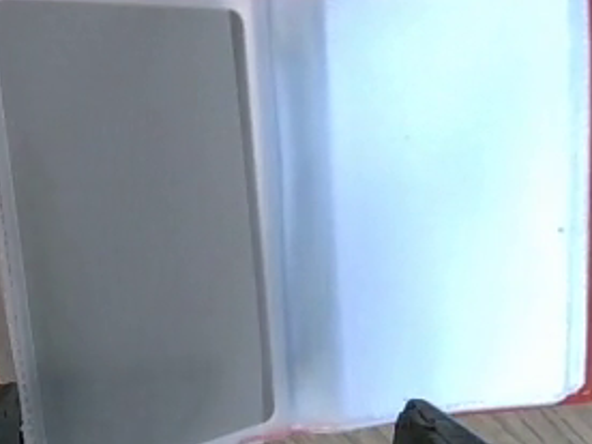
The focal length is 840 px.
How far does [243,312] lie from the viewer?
0.582 ft

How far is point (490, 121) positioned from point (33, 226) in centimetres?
10.1

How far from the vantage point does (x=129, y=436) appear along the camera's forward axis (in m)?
0.160

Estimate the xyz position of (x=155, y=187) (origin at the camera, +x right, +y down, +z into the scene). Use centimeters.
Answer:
(-2.7, -0.7, 16.3)

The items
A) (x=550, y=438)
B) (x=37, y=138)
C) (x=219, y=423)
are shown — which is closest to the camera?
(x=37, y=138)

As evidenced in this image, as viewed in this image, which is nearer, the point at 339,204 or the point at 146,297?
the point at 146,297

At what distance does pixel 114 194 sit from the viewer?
0.158 meters

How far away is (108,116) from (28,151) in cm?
1.7

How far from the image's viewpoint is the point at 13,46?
14.6 cm

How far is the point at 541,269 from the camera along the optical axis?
197mm

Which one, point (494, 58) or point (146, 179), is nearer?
point (146, 179)

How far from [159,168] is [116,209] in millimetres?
12

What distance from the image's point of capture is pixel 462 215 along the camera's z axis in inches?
7.48

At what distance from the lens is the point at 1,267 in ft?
0.484

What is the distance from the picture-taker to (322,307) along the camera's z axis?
183 millimetres

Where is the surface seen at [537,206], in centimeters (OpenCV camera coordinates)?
(5.4, -0.3, 19.5)

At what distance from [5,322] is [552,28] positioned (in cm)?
13.2

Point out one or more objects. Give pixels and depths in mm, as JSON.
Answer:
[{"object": "wallet", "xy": [260, 185], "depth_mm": 179}]
